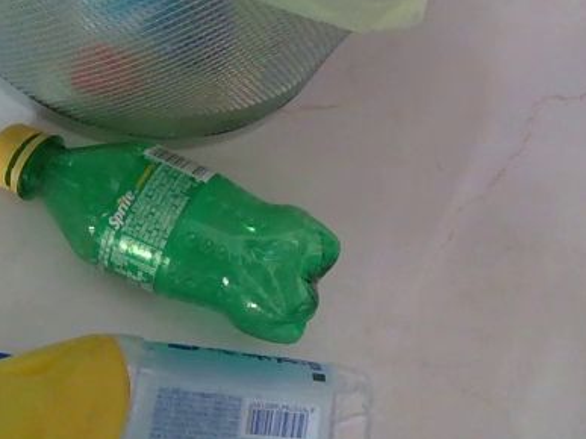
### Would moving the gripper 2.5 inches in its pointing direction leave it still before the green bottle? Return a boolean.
true

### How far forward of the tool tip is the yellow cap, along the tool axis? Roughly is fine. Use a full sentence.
The axial distance from the jaws to the yellow cap is 6 inches.

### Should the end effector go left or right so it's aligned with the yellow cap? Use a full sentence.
With the gripper as reference, the yellow cap sits to the left.

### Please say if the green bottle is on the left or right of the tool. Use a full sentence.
To reach the green bottle, the hand has to go left.

